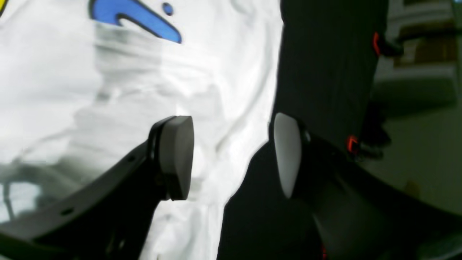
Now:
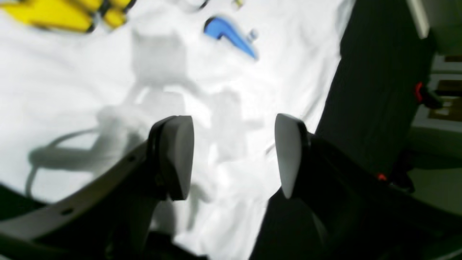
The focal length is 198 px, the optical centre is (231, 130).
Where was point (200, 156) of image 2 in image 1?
hidden
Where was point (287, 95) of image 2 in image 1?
[227, 77]
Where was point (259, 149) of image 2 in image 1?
[205, 146]
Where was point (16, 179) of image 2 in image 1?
out of view
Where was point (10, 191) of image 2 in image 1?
out of view
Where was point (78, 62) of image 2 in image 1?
out of view
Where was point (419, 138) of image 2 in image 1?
[389, 88]
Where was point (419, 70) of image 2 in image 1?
[374, 21]
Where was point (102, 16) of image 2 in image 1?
out of view
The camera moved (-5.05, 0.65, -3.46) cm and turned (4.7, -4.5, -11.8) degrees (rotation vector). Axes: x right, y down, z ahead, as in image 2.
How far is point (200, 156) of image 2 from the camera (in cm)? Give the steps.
Same point in image 1: hidden, so can't triangulate
Depth by eye: about 20.9 cm
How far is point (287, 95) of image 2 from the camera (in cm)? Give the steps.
Same point in image 1: (227, 77)
Lens distortion: small
Corrected for the turn = (227, 77) rotated by (-4.7, 4.5, 11.8) degrees = (252, 96)
Parallax in x = 252 - 287 = -35 px
Pixels from centre = 252 - 231 = 21 px
Depth = (focal length * move right - pixels from centre * move ahead) / parallax = (198 * (-5.05) - 21 * (-3.46)) / (-35) = (-999.9 - (-72.66)) / (-35) = -927.24 / (-35) = 26.5 cm
